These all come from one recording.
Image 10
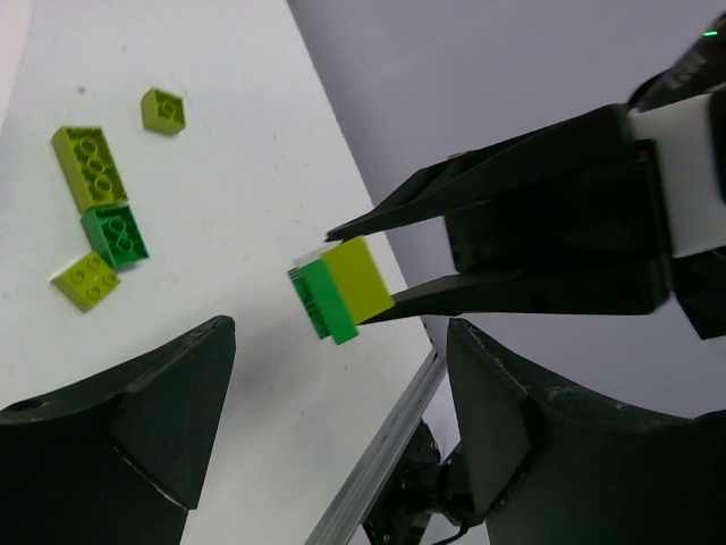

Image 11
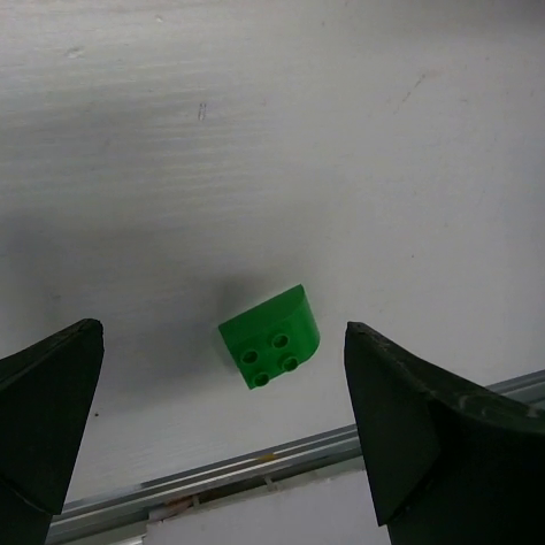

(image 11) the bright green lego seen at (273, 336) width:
0.05 metres
